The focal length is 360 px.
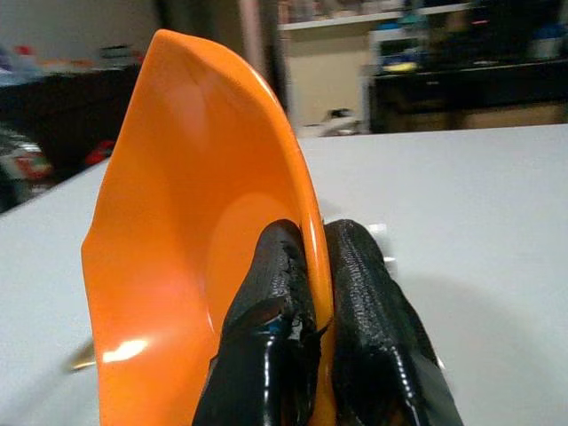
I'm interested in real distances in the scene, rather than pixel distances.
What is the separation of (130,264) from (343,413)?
0.515 ft

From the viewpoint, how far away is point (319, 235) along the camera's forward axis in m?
0.073

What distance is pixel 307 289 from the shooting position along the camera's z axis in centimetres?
6.7

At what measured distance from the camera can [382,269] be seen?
0.070m

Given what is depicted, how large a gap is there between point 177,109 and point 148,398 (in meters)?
0.134

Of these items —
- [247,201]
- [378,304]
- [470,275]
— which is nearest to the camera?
[378,304]

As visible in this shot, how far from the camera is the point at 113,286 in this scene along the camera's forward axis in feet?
0.622

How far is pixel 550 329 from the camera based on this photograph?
0.242 meters

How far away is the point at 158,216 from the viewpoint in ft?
0.612

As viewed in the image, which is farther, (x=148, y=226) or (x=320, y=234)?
(x=148, y=226)

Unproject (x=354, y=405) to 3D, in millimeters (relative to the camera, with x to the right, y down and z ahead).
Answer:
(12, 33, 60)

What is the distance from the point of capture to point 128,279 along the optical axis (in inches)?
7.51

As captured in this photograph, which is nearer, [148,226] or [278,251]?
[278,251]

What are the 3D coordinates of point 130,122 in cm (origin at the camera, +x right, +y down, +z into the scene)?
(-6.7, -3.8, 15.8)

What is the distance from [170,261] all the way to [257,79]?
0.129 meters

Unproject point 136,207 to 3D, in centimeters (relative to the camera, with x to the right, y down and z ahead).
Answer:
(-7.6, -0.1, 18.5)

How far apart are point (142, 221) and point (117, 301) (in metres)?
0.044

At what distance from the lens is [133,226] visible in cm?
18.9

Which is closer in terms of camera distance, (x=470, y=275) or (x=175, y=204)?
(x=175, y=204)

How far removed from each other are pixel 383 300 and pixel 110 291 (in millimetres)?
169

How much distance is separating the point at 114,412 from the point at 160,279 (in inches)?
2.51

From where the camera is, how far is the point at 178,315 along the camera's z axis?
0.616ft

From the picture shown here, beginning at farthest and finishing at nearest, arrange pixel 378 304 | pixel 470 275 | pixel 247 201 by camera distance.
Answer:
pixel 470 275, pixel 247 201, pixel 378 304
